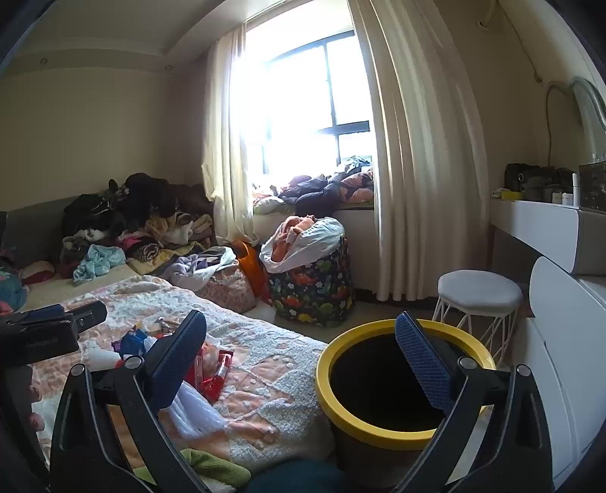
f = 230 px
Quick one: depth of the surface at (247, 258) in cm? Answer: 171 cm
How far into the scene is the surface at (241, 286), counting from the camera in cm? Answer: 156 cm
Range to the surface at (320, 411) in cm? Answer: 27 cm
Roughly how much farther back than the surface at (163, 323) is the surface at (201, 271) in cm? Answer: 98 cm
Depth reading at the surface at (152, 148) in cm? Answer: 211 cm
